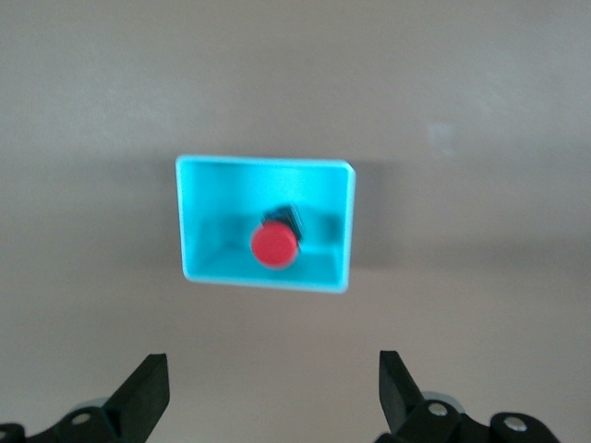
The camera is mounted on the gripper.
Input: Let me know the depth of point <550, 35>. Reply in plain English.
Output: About 11.8 in from the camera.
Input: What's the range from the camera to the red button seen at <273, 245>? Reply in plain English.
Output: About 11.5 in.
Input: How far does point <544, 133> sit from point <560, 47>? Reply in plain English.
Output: About 2.8 in, straight-line.
